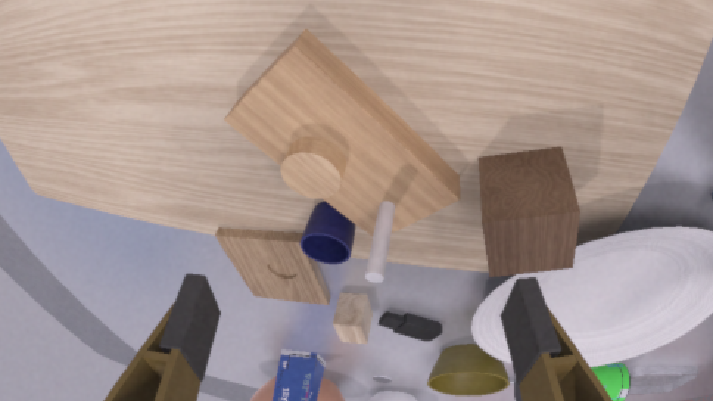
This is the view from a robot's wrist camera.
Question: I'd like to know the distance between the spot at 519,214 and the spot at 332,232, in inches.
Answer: approximately 4.3 inches

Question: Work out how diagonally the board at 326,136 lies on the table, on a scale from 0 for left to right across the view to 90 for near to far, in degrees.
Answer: approximately 44 deg

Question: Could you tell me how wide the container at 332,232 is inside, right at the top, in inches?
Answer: approximately 1.1 inches

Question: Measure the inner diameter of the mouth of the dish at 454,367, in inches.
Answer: approximately 3.2 inches

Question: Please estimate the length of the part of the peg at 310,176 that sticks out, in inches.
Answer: approximately 0.5 inches

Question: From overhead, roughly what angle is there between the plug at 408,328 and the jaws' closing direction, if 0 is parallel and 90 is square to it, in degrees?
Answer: approximately 21 deg

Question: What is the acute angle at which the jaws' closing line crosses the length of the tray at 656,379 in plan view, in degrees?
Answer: approximately 9 deg

